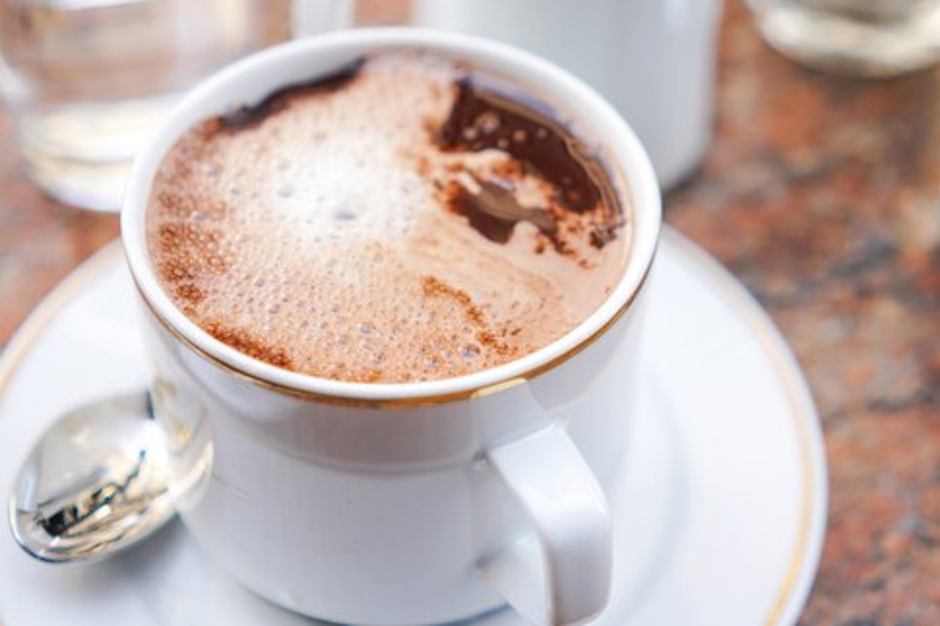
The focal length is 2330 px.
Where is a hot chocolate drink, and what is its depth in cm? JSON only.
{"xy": [388, 223], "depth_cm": 36.3}
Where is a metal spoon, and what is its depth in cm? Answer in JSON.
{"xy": [95, 483], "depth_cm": 37.3}
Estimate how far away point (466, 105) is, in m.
0.39
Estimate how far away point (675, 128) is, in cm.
46.0
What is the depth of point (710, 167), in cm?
48.0
